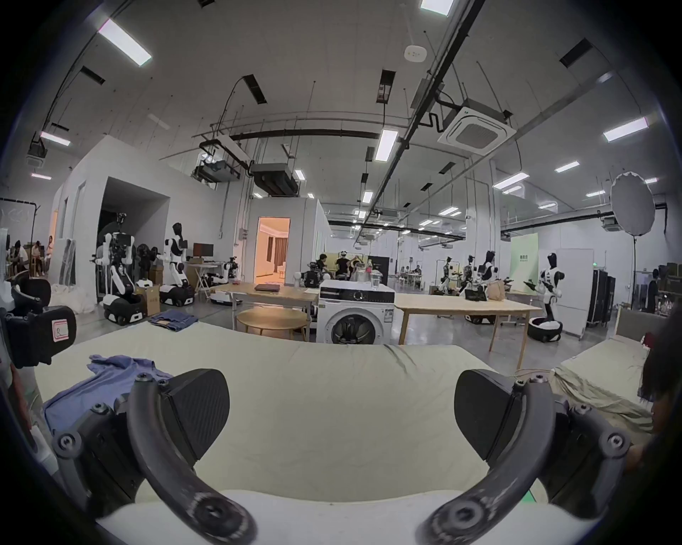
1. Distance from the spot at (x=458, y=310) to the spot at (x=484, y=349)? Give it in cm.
153.7 cm
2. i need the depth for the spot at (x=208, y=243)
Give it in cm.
517.7 cm
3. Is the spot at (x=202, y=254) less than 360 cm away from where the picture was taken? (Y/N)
N
